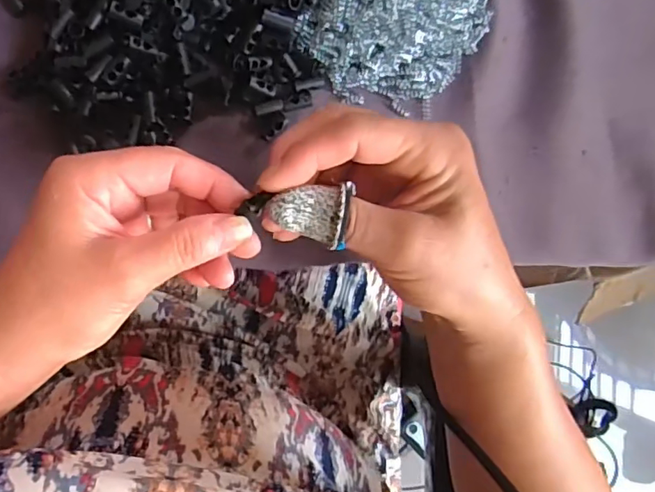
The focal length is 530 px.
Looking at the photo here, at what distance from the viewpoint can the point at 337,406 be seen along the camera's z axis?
0.42 m

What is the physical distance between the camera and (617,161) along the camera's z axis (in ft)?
1.21

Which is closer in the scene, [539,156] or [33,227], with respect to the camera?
[33,227]

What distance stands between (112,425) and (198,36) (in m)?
0.23

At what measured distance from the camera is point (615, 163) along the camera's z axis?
1.207 ft

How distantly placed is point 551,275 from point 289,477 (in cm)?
52.9

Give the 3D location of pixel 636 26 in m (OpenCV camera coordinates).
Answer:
(0.191, -0.137, 0.372)

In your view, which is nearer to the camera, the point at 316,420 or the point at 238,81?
the point at 238,81

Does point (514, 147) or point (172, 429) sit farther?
point (514, 147)

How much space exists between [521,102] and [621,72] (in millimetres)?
74

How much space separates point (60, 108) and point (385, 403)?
1.143 ft

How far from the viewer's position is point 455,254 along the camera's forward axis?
233 mm

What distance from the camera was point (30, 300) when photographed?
19.2cm

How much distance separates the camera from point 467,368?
280 millimetres

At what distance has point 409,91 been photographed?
0.34 m

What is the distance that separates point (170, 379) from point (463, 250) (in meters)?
0.20

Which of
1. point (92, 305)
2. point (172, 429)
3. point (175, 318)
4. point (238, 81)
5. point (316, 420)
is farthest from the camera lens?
point (175, 318)

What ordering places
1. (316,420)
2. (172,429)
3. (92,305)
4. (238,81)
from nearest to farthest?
(92,305) → (172,429) → (238,81) → (316,420)

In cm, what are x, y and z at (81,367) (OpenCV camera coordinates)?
(-17.8, 8.8, 35.3)

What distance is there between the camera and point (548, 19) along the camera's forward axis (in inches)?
13.94

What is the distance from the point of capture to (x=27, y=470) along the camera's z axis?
0.20 metres

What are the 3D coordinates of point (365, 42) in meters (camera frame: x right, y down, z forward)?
(0.019, -0.118, 0.321)

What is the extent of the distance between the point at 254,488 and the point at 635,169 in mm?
311
